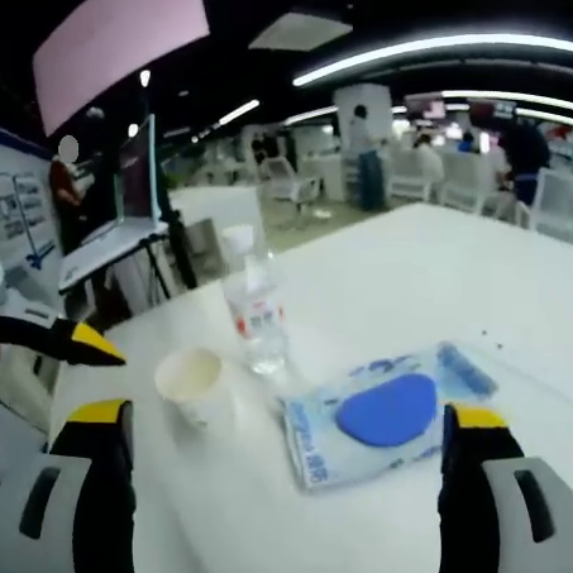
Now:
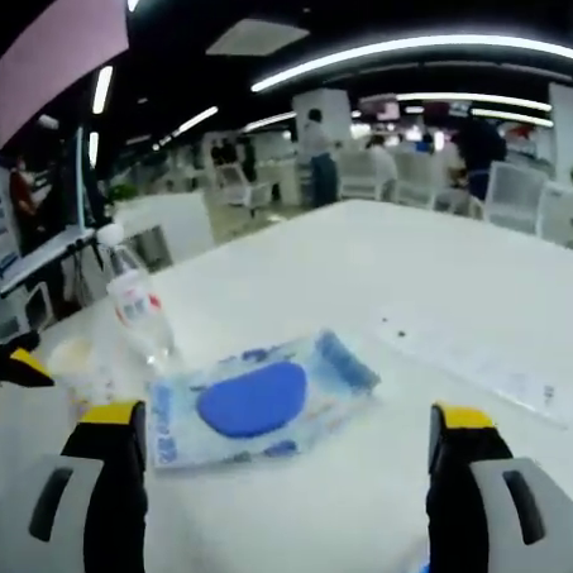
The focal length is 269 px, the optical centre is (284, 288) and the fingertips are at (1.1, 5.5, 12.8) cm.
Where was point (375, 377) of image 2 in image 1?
[495, 387]
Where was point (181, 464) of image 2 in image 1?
[336, 481]
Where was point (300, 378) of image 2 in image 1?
[430, 389]
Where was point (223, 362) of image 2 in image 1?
[353, 374]
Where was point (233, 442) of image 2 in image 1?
[380, 453]
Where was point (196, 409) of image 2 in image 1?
[335, 422]
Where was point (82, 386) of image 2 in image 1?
[208, 406]
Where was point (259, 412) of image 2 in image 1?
[400, 423]
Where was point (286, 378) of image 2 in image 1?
[418, 389]
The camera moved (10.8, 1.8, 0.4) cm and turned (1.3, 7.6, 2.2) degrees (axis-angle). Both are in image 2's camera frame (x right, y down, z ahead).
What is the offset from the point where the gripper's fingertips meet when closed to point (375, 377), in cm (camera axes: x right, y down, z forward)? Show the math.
Match in image 1: (495, 387)
Lens distortion: too large to triangulate
Depth ~ 21.3 cm
Right of the camera ~ 7.9 cm
Down from the camera ~ 7.7 cm
Offset = (right, down, depth) - fingertips = (7.9, 7.7, 21.3) - (1.1, 5.5, 12.8) = (6.8, 2.2, 8.5) cm
Is that point where the fingertips would close? no
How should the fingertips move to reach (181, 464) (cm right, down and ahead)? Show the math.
Match in image 1: (336, 481)
Lens distortion: too large to triangulate
Depth ~ 17.4 cm
Right of the camera ~ -8.4 cm
Down from the camera ~ 14.5 cm
Offset = (right, down, depth) - fingertips = (-8.4, 14.5, 17.4) - (1.1, 5.5, 12.8) = (-9.5, 9.0, 4.6) cm
Is that point where the fingertips would close? no
